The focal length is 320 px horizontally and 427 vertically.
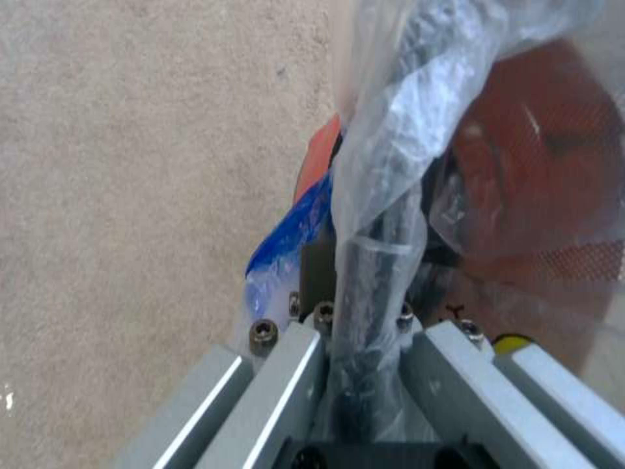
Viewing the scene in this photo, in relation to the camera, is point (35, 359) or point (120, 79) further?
point (120, 79)

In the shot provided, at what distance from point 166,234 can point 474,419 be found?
1.300 feet

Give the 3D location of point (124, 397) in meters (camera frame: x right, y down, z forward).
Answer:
(-0.226, 0.149, 0.373)

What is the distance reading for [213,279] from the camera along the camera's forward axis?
1.349ft

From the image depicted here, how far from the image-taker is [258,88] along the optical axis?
43.9cm

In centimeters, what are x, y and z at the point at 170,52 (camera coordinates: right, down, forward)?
(-18.6, -17.4, 40.9)

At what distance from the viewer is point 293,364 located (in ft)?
0.263

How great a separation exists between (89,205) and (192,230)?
11.8cm

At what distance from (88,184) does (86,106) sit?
71 mm

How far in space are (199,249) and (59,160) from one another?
6.91 inches

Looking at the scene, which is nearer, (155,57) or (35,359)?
(35,359)

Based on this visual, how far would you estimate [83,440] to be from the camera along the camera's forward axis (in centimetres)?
35.8

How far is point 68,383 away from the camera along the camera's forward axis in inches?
14.06

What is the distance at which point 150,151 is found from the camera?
1.305 ft

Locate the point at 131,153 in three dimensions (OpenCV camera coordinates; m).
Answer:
(-0.227, -0.072, 0.391)

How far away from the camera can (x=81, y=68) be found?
379 mm

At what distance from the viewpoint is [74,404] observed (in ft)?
1.175

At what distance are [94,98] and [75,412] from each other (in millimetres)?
278

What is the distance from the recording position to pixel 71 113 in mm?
374

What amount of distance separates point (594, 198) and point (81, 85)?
491 millimetres
